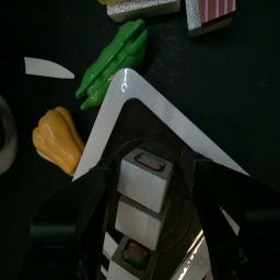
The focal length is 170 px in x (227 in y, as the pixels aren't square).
Point (226,48) has a depth from the camera of 6.8 inches.
The distance from the camera to point (38,177) minus the distance to point (199,258) comes out to 4.3 inches.
The distance of the stove at (131,104) from point (268,70) is about 5.3 inches.
Along the camera's viewing axis, the stove at (131,104) is 7.0 inches out.
Along the camera's viewing axis, point (268,70) is 6.4 inches out.
The straight-line distance between point (226,48) and point (120,245) is 7.3 inches.
